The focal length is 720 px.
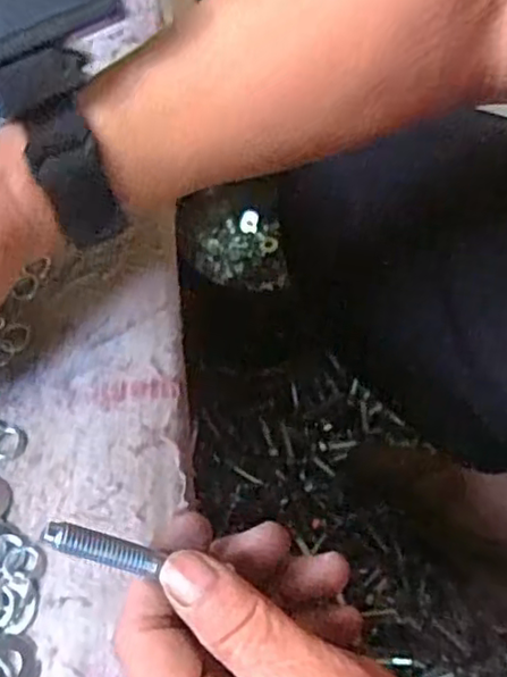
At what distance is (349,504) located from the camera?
0.73 m

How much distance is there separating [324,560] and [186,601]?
2.06 inches

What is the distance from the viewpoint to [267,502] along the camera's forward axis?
74.7 centimetres

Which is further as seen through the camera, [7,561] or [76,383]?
[76,383]

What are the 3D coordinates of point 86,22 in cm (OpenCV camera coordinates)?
(-5.6, -10.5, 24.1)

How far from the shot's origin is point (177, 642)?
19.3 centimetres

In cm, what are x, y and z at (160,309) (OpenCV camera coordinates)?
(-4.0, -1.2, 30.7)

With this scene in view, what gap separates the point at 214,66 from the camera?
0.838 ft

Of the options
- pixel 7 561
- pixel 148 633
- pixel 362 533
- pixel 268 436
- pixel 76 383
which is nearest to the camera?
pixel 148 633

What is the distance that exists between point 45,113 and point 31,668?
190mm

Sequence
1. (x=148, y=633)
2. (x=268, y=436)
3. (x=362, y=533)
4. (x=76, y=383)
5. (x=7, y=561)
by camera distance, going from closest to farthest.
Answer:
(x=148, y=633), (x=7, y=561), (x=76, y=383), (x=362, y=533), (x=268, y=436)

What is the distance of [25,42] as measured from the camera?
0.786 ft

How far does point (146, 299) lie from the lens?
1.015 ft

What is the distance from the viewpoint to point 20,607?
9.44 inches

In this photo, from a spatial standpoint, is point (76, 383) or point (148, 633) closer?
point (148, 633)

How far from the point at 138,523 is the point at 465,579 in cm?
45.8

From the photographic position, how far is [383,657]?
0.58 m

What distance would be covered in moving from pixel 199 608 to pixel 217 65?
0.588ft

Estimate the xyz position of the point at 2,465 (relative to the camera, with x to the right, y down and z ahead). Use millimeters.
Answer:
(-99, 50, 273)

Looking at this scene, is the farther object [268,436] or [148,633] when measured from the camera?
[268,436]

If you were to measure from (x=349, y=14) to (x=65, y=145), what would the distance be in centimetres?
10.5

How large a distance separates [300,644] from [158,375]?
135 mm

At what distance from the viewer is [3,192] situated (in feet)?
0.82
